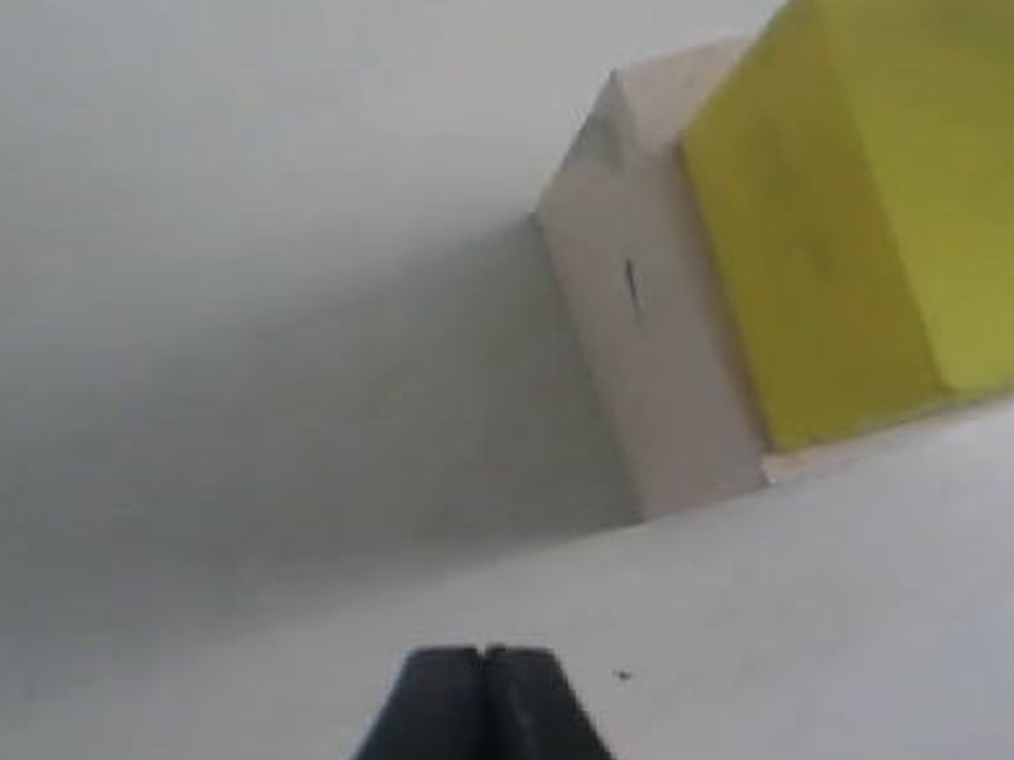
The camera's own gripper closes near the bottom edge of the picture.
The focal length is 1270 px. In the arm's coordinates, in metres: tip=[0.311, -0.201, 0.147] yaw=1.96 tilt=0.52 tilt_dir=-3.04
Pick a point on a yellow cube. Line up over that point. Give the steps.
Yellow cube: at (984, 169)
Spot straight below the gripper: (365, 651)
Error right in the picture ≈ 0.072 m
Error up in the picture ≈ 0.071 m
Picture right, in the arm's axes = (cos(yaw), sin(yaw)) = (cos(1.96), sin(1.96)) = (-0.379, 0.925)
Picture up, in the arm's axes = (-sin(yaw), cos(yaw)) = (-0.925, -0.379)
Move = error right × picture right + error up × picture up = 0.072 × (-0.379, 0.925) + 0.071 × (-0.925, -0.379) = (-0.093, 0.040) m
Target = tip + move = (0.311, -0.201) + (-0.093, 0.040) = (0.218, -0.161) m
Length of the move = √((-0.093)² + 0.040²) = 0.101 m
Lined up before moving (within 0.02 m)? 0.101 ≥ 0.02, so no
